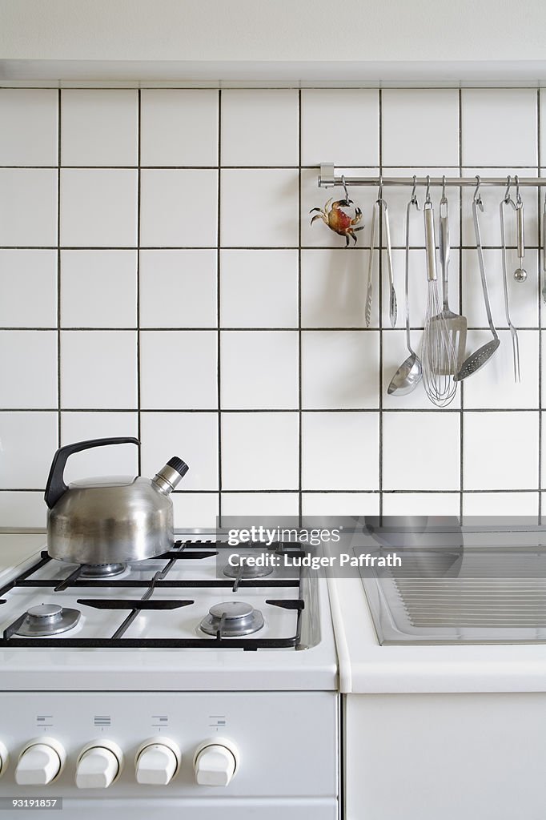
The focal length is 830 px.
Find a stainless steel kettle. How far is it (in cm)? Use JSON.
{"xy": [110, 512], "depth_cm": 128.1}
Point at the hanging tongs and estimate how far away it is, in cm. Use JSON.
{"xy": [371, 263], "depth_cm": 153.3}
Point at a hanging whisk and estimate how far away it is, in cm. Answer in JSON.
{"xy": [436, 328], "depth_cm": 153.5}
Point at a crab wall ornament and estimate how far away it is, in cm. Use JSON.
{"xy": [339, 218], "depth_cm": 152.1}
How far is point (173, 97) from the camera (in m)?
1.553
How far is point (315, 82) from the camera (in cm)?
152.5
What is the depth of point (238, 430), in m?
1.574
